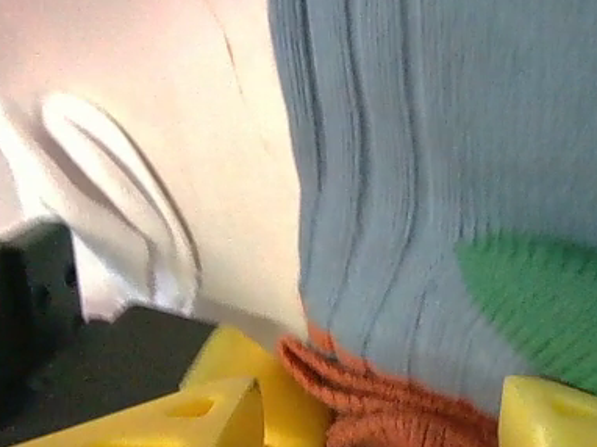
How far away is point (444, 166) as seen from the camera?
0.105 m

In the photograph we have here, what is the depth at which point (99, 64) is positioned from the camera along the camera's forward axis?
0.177 metres

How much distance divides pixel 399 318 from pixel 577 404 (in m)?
0.047

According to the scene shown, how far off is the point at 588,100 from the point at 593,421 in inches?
1.75

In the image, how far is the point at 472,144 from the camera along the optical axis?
0.328 ft

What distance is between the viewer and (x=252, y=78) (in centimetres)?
13.6

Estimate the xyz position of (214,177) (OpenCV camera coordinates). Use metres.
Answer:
(-0.021, -0.012, 0.165)

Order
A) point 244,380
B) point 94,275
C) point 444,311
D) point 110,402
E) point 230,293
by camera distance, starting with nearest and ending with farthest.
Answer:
point 244,380, point 444,311, point 110,402, point 230,293, point 94,275

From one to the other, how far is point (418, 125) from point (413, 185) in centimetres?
1.1

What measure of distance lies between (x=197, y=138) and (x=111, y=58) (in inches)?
1.38

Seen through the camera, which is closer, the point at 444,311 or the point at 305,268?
the point at 444,311

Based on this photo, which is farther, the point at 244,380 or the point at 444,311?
the point at 444,311

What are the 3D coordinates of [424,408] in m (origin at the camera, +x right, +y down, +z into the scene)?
(0.026, 0.037, 0.124)

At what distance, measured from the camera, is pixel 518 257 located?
0.095m

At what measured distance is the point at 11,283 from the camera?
165mm

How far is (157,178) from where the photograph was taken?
0.186 m

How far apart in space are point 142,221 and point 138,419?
0.117 metres

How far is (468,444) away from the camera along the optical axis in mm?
115

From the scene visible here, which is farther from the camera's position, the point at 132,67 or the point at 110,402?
the point at 132,67

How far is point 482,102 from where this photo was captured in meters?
0.096

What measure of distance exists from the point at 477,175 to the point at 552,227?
0.59 inches

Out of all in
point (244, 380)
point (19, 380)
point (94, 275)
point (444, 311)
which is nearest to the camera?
point (244, 380)

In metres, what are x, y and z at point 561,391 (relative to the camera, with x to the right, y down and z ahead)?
(0.036, 0.023, 0.082)
